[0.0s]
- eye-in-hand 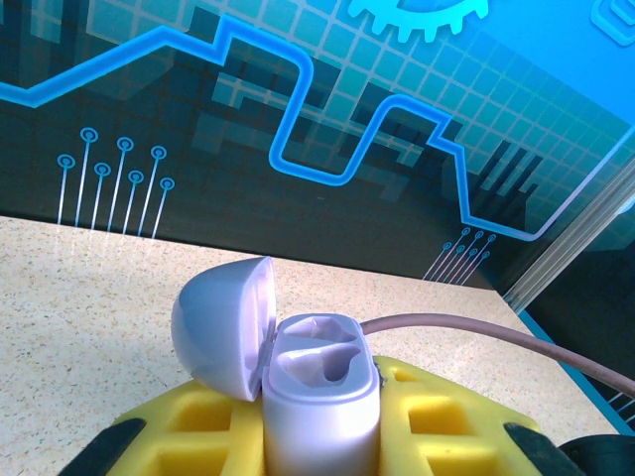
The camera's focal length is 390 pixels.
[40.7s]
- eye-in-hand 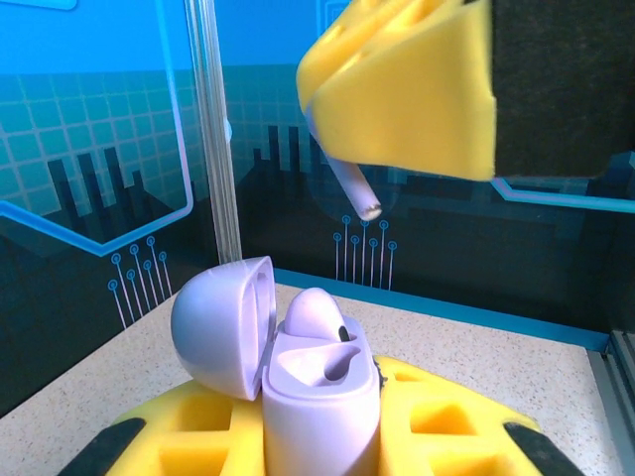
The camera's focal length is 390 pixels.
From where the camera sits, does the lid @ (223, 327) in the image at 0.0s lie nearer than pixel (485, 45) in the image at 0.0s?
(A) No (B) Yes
B
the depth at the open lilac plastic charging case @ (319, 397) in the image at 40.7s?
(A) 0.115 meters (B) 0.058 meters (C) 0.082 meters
B
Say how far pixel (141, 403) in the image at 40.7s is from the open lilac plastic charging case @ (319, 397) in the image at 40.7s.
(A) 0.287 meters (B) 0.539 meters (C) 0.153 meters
B
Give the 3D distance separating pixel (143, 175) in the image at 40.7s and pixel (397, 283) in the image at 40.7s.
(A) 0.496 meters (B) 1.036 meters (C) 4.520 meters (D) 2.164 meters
A
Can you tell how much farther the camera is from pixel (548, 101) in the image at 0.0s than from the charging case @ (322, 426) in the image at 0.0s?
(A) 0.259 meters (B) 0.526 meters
B
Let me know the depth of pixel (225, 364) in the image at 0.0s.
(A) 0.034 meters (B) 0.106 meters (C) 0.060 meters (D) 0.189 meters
C
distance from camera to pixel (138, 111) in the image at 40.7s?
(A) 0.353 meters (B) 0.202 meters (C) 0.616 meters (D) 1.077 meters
C
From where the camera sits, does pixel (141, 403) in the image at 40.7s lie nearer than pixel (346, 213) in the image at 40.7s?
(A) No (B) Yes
B
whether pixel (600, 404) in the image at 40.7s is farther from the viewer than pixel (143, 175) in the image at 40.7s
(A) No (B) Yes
A
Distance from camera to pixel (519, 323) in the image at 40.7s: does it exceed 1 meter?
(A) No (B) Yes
A
